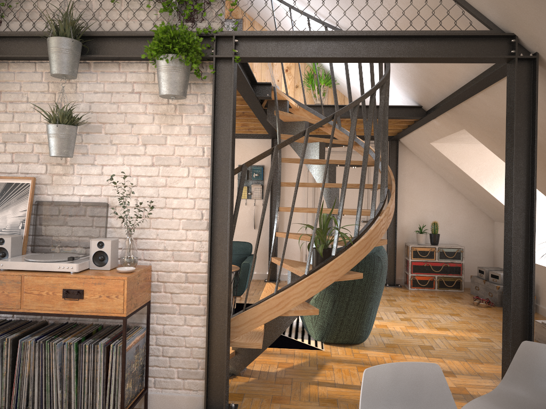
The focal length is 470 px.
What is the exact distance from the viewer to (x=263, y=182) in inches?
311

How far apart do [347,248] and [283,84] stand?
487 centimetres

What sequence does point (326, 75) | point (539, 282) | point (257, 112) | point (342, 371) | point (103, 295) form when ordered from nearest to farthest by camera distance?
point (103, 295) < point (342, 371) < point (257, 112) < point (539, 282) < point (326, 75)

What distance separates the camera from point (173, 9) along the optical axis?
3136 mm

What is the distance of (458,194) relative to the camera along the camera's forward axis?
7655 mm

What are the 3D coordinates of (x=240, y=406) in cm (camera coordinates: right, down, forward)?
(-22, 152, 324)

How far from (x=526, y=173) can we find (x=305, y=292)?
162 centimetres

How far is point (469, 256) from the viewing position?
763 cm

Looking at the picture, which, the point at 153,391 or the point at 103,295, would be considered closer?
the point at 103,295

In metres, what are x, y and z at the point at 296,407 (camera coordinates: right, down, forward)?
(0.16, 1.53, 3.25)

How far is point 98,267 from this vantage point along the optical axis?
116 inches

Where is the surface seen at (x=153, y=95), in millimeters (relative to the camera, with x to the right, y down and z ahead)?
(-815, -605, 3215)

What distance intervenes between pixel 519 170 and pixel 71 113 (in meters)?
2.89

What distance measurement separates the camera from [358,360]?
4.17m

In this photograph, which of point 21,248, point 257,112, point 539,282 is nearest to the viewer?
point 21,248

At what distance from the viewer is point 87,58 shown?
126 inches

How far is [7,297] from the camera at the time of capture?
2793 mm

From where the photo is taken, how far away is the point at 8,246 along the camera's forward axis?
2995 millimetres

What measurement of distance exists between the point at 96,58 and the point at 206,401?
240 centimetres

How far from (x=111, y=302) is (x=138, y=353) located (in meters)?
0.48

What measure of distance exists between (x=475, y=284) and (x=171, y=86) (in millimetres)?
5835

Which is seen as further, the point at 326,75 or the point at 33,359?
the point at 326,75
